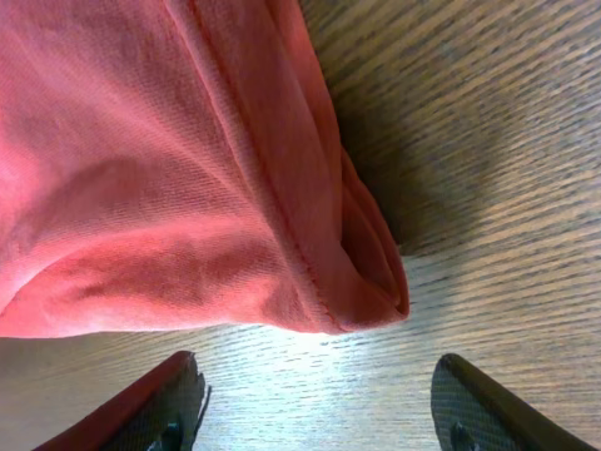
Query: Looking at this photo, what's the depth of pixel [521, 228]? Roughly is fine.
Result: 0.08 m.
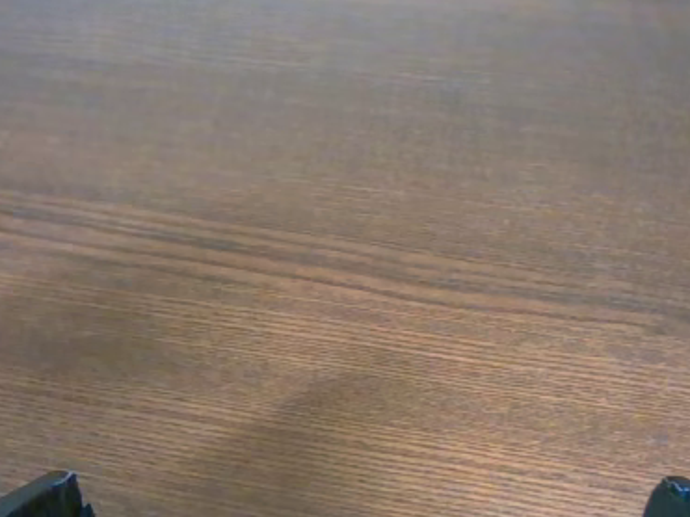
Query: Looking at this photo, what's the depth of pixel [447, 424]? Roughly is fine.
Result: 0.23 m.
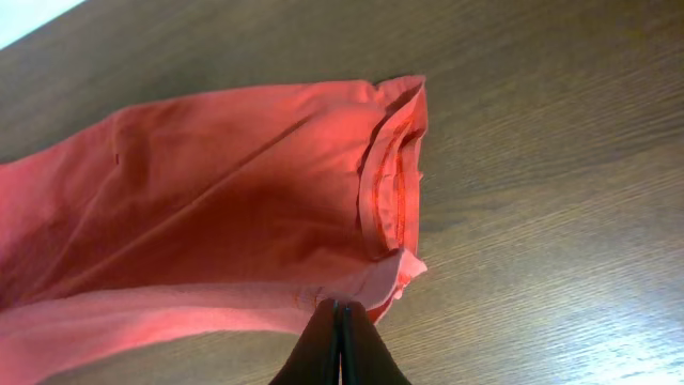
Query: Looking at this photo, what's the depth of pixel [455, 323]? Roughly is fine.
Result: 0.29 m.
